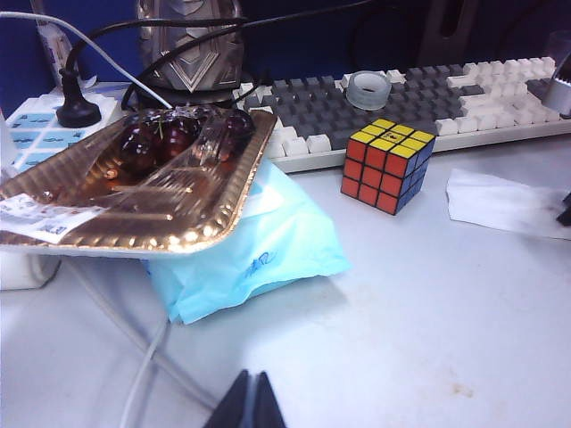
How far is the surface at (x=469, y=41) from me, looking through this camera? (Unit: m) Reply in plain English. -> The surface at (x=469, y=41) sits 0.586 meters from the camera.
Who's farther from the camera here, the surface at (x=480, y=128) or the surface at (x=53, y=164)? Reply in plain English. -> Of the two, the surface at (x=480, y=128) and the surface at (x=53, y=164), the farther is the surface at (x=480, y=128).
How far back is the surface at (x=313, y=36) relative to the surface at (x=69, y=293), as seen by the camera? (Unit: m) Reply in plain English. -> The offset in depth of the surface at (x=313, y=36) relative to the surface at (x=69, y=293) is 0.282 meters.
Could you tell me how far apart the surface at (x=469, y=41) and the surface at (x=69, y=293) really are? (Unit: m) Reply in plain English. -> The distance of the surface at (x=469, y=41) from the surface at (x=69, y=293) is about 0.594 meters.
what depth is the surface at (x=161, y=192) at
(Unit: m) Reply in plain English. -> The distance between the lens and the surface at (x=161, y=192) is 0.228 meters.
